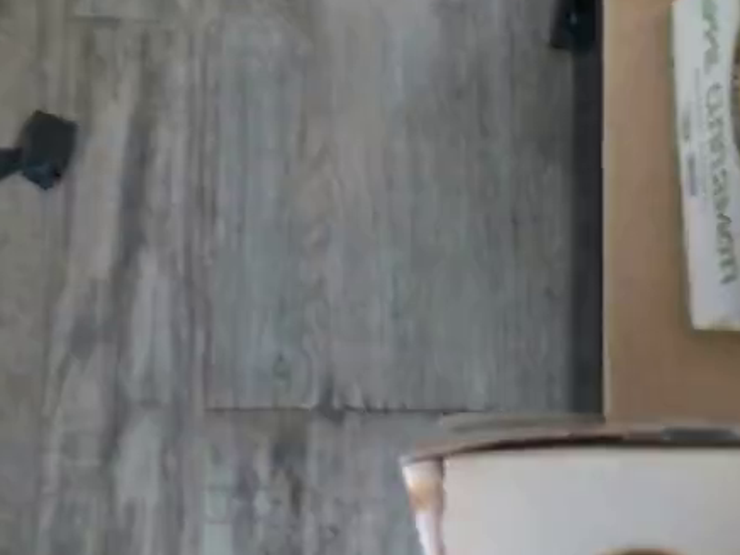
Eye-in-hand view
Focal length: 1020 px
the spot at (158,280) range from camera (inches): 18.2
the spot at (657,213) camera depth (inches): 15.1
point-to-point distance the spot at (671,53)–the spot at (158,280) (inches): 9.4
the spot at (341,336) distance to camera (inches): 17.9
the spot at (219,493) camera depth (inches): 17.5
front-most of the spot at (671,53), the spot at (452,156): spot at (671,53)
